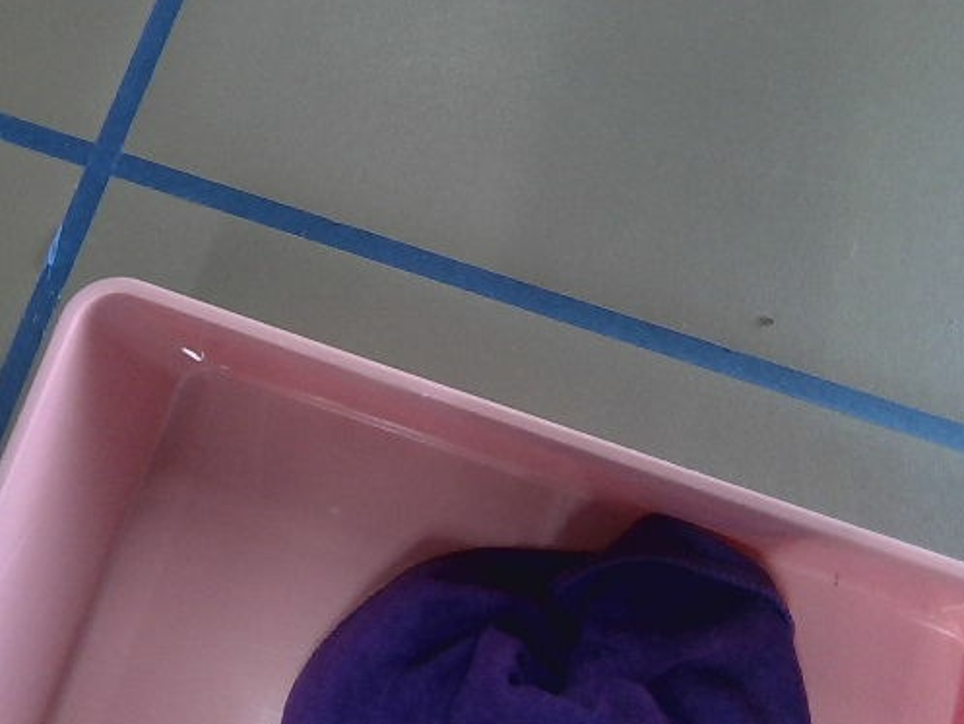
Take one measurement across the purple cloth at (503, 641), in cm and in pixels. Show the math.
True size: about 16.1 cm
Edges: (324, 641), (792, 641)
Size in pixels = 792 - 324 = 468 px
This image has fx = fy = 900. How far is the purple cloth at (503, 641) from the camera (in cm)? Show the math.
Distance = focal length * true size / size in pixels = 900 * 16.1 / 468 = 31.0 cm
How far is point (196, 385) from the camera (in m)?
0.327
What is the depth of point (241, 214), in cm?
34.3
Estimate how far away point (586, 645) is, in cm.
29.8
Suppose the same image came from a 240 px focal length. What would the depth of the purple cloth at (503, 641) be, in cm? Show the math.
Distance = focal length * true size / size in pixels = 240 * 16.1 / 468 = 8.3 cm
